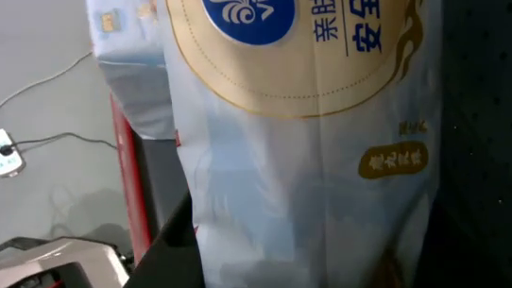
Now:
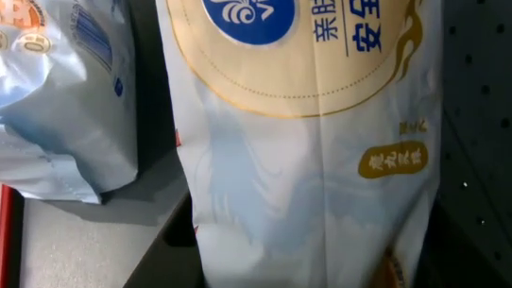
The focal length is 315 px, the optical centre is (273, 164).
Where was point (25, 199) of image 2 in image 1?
[146, 141]
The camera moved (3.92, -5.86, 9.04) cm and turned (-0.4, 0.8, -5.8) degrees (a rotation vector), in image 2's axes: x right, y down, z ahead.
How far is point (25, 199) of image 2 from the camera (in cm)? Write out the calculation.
In image 1: (146, 141)
Lens distortion: small
Corrected for the turn = (146, 141) rotated by (0.4, -0.8, 5.8) degrees = (144, 126)
Parallax in x = 144 - 25 = 119 px
Pixels from centre = 144 - 273 = -129 px
Depth = (focal length * move right - pixels from centre * move ahead) / parallax = (315 * 3.92 - (-129) * 9.04) / 119 = (1234.8 - (-1166.16)) / 119 = 2400.96 / 119 = 20.2 cm
